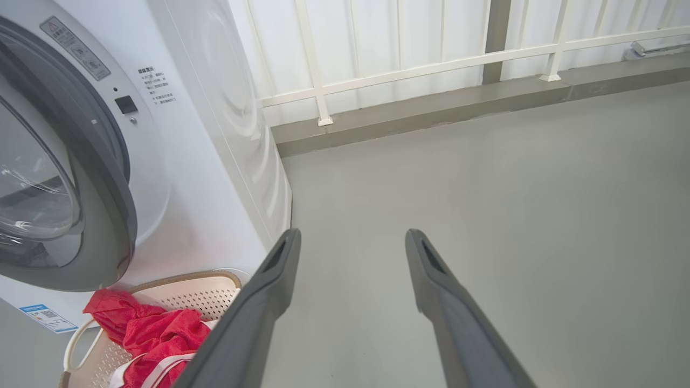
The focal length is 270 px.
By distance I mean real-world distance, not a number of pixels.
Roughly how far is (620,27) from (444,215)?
147.1cm

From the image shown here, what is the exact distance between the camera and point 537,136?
3.474 ft

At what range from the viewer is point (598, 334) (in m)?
0.468

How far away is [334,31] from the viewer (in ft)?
3.860

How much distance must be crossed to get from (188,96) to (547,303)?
739 millimetres

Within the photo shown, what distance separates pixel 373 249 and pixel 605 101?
1.429 meters

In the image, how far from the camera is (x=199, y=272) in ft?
1.858

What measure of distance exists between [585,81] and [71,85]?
72.57 inches

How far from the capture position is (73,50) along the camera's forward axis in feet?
1.077

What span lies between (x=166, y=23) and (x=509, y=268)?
0.772 m

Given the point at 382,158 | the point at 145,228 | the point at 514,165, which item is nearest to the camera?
the point at 145,228

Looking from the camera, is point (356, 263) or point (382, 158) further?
point (382, 158)

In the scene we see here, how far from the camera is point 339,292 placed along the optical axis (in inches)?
25.23

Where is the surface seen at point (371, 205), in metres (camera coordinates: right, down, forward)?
(0.093, -0.035, 0.892)

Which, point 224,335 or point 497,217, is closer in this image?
point 224,335

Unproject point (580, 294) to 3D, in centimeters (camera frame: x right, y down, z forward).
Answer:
(49.1, 16.3, 53.4)

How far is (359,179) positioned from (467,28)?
89.6 cm

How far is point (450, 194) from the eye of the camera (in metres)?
0.867

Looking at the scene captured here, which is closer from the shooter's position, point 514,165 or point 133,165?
point 133,165

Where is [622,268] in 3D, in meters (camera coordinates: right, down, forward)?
(0.617, 0.115, 0.559)

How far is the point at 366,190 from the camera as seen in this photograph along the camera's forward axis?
3.169 feet

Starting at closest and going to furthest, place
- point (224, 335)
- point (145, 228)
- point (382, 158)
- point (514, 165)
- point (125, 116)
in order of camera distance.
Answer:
point (224, 335) < point (125, 116) < point (145, 228) < point (514, 165) < point (382, 158)

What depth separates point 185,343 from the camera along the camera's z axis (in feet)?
1.603
